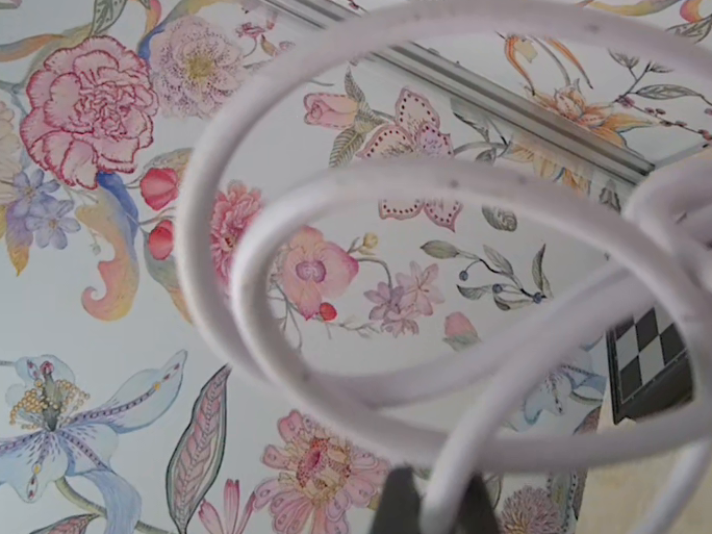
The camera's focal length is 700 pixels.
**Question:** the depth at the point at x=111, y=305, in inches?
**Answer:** 32.0

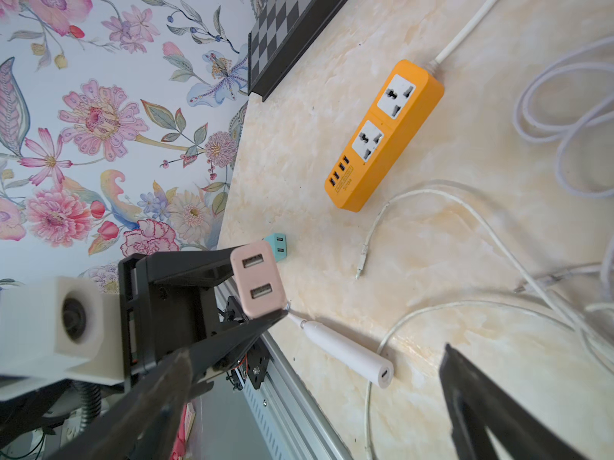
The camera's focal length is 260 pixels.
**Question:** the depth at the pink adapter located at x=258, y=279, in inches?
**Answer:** 5.9

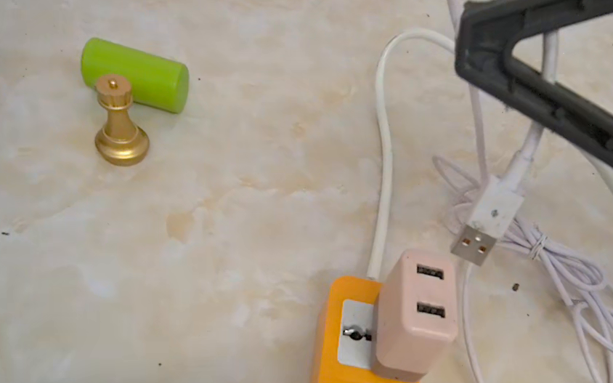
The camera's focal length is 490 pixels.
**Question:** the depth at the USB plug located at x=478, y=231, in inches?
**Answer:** 5.8

